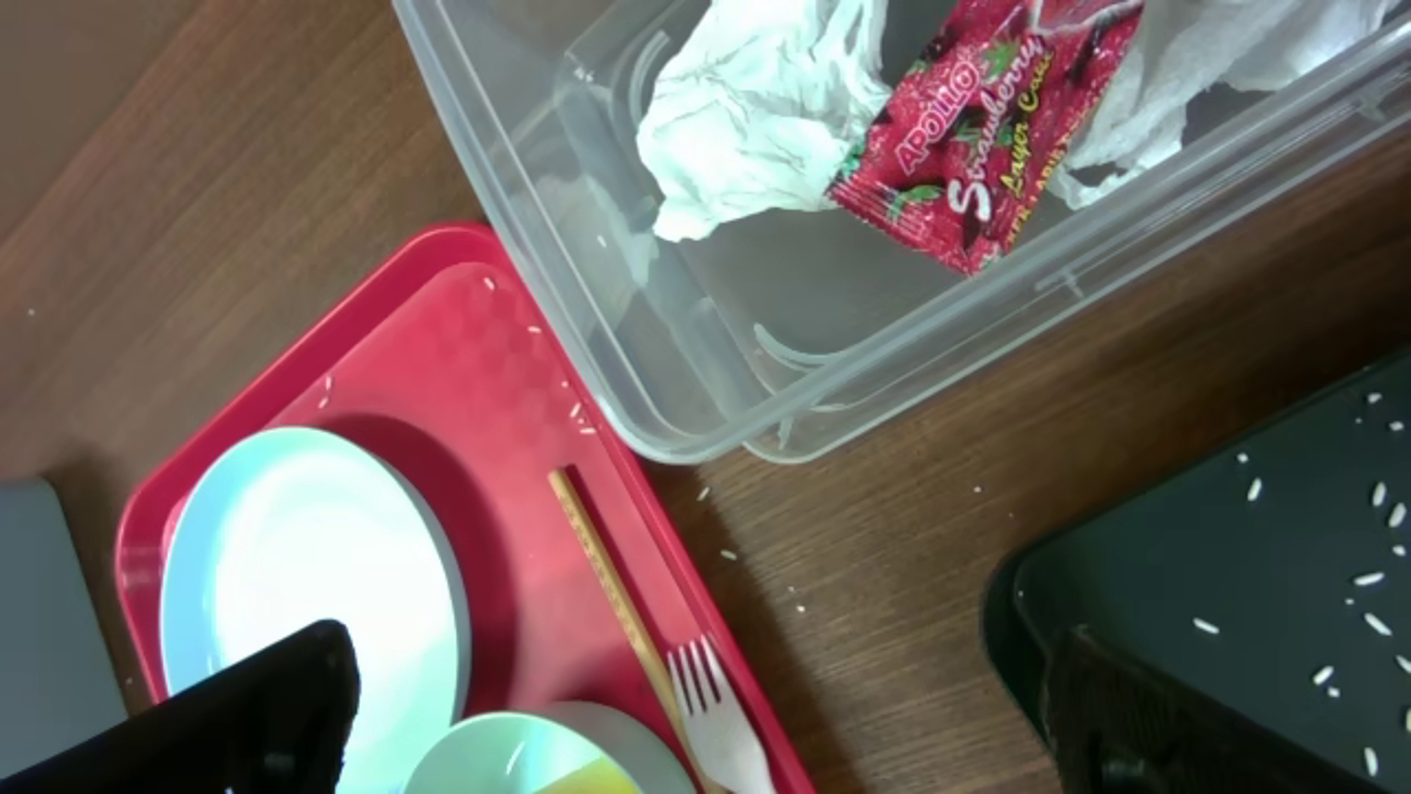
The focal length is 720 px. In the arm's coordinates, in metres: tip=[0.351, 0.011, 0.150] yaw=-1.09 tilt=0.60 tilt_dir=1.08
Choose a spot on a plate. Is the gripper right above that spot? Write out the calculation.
Plate: pixel (311, 543)
Going straight down, the gripper lands at: (869, 522)
Offset right in the picture ≈ -0.258 m
Offset up in the picture ≈ -0.023 m
Picture right, in the arm's axes = (cos(yaw), sin(yaw)) = (cos(-1.09), sin(-1.09)) = (0.462, -0.887)
Picture up, in the arm's axes = (-sin(yaw), cos(yaw)) = (0.887, 0.462)
Move = offset right * picture right + offset up * picture up = -0.258 * (0.462, -0.887) + (-0.023) * (0.887, 0.462) = (-0.140, 0.218) m
Goal = tip + move = (0.351, 0.011) + (-0.140, 0.218) = (0.211, 0.229) m
Length of the move = sqrt((-0.140)^2 + 0.218^2) = 0.259 m
Lined up (within 0.02 m)? 0.259 >= 0.02, so no
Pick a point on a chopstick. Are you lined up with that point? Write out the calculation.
Chopstick: pixel (561, 484)
Going straight down, the gripper lands at: (869, 522)
Offset right in the picture ≈ -0.119 m
Offset up in the picture ≈ 0.009 m
Picture right, in the arm's axes = (cos(yaw), sin(yaw)) = (cos(-1.09), sin(-1.09)) = (0.462, -0.887)
Picture up, in the arm's axes = (-sin(yaw), cos(yaw)) = (0.887, 0.462)
Move = offset right * picture right + offset up * picture up = -0.119 * (0.462, -0.887) + 0.009 * (0.887, 0.462) = (-0.047, 0.110) m
Goal = tip + move = (0.351, 0.011) + (-0.047, 0.110) = (0.304, 0.121) m
Length of the move = sqrt((-0.047)^2 + 0.110^2) = 0.120 m
Lined up (within 0.02 m)? 0.120 >= 0.02, so no
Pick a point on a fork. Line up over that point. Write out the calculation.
Fork: pixel (722, 737)
Going straight down, the gripper lands at: (869, 522)
Offset right in the picture ≈ -0.049 m
Offset up in the picture ≈ -0.077 m
Picture right, in the arm's axes = (cos(yaw), sin(yaw)) = (cos(-1.09), sin(-1.09)) = (0.462, -0.887)
Picture up, in the arm's axes = (-sin(yaw), cos(yaw)) = (0.887, 0.462)
Move = offset right * picture right + offset up * picture up = -0.049 * (0.462, -0.887) + (-0.077) * (0.887, 0.462) = (-0.091, 0.008) m
Goal = tip + move = (0.351, 0.011) + (-0.091, 0.008) = (0.260, 0.019) m
Length of the move = sqrt((-0.091)^2 + 0.008^2) = 0.091 m
Lined up before moving (within 0.02 m)? 0.091 >= 0.02, so no
